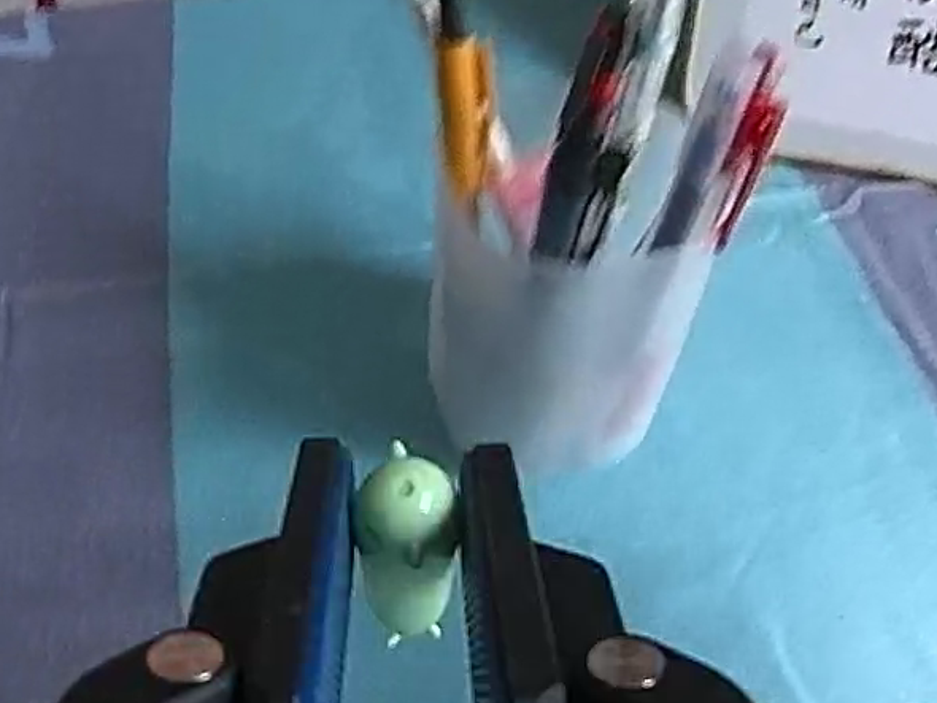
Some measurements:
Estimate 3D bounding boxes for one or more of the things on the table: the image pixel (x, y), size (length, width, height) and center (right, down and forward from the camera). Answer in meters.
1. white pen holder: [569, 367]; [0.065, 0.020, 0.088]; [0.021, 0.007, 0.259] m

